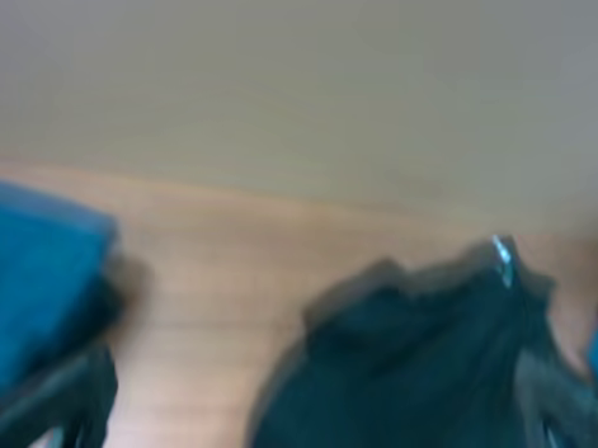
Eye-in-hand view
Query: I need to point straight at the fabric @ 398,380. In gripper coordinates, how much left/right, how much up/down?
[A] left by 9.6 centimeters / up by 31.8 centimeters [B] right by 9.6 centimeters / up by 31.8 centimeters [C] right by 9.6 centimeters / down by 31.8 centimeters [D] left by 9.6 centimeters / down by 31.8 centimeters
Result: [C]
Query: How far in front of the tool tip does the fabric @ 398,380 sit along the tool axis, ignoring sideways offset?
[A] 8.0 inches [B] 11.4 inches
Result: [B]
